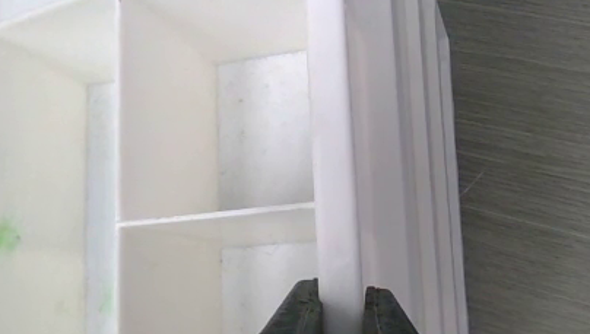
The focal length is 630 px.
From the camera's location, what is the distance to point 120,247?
18.7 cm

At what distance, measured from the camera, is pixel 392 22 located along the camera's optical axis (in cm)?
16.0

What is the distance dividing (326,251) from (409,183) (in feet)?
0.151

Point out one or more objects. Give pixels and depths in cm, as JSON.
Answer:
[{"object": "tray", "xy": [341, 95], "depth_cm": 13.2}]

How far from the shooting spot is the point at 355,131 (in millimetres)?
131

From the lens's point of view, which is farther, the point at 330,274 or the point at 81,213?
the point at 81,213

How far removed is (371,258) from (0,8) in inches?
7.74

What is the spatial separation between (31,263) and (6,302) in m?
0.015

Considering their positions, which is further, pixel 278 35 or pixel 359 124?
pixel 278 35

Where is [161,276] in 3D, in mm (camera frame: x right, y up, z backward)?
(-40, -33, -193)

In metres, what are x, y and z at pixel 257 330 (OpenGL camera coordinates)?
(-0.012, -0.053, -0.201)

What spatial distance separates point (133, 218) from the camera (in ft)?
0.629

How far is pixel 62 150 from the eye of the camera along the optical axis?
0.770 feet

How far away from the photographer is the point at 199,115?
0.220 metres

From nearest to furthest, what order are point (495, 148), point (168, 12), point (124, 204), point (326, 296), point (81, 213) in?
point (326, 296) < point (124, 204) < point (168, 12) < point (81, 213) < point (495, 148)

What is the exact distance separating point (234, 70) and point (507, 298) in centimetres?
21.8

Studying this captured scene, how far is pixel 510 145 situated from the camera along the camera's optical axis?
369 mm

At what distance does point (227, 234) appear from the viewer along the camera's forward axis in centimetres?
19.5
